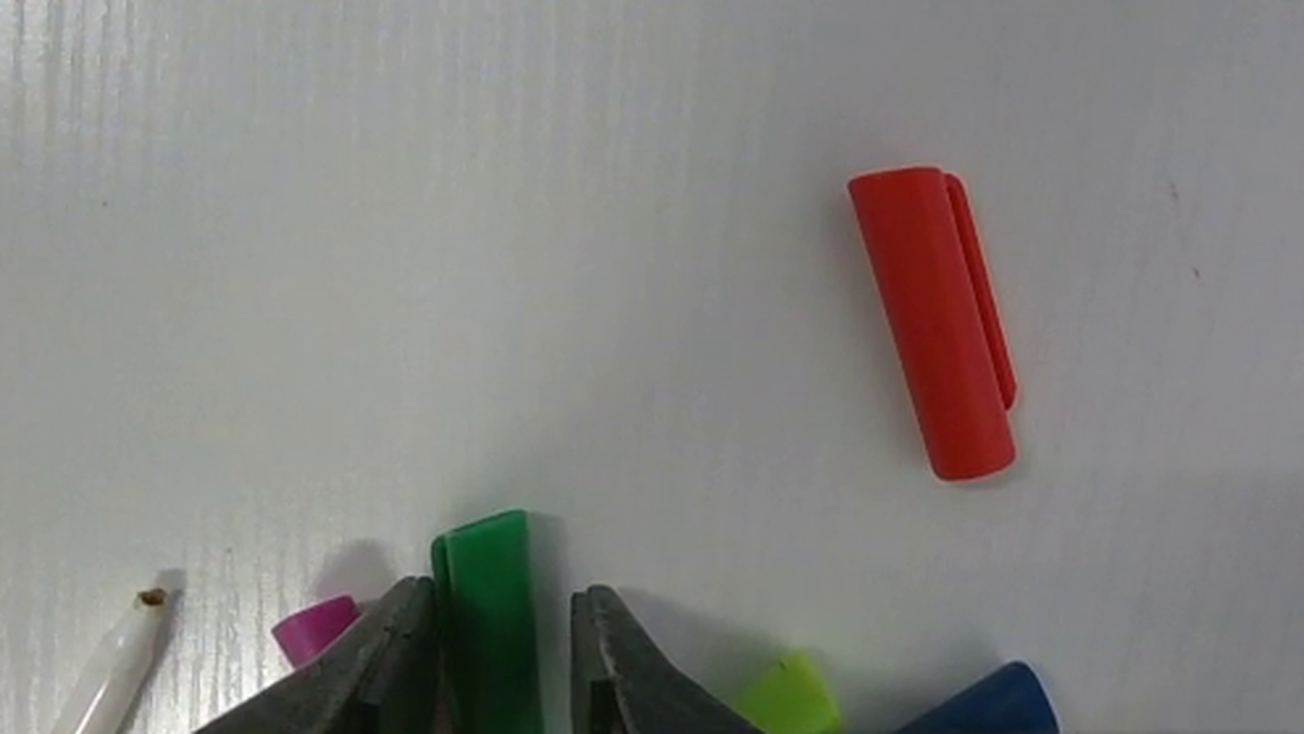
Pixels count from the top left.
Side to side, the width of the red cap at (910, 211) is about 0.014 metres.
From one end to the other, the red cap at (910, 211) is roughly 0.041 metres.
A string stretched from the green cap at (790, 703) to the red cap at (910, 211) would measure 0.067 metres.
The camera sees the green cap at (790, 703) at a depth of 0.143 metres.
